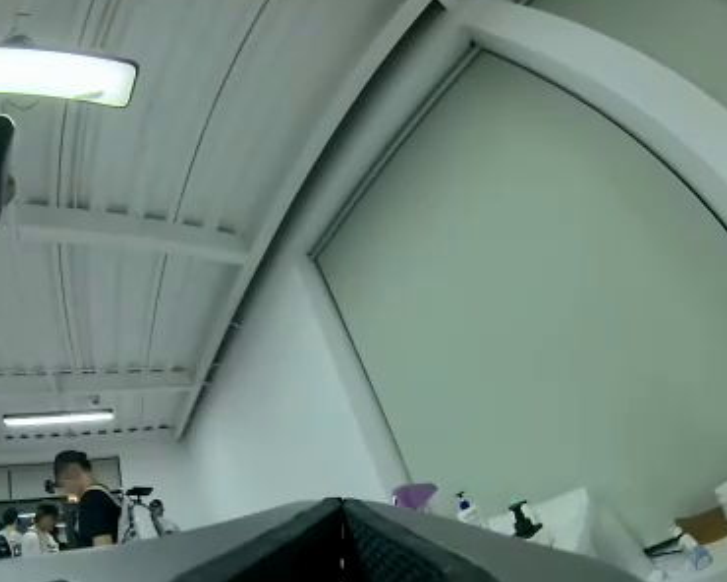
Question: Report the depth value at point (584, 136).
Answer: 95.5 centimeters

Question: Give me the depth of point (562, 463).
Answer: 80.2 centimeters

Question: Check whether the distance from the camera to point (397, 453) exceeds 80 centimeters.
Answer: yes

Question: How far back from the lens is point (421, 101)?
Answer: 150.6 centimeters

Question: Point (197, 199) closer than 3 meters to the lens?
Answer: yes

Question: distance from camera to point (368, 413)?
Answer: 135.8 centimeters

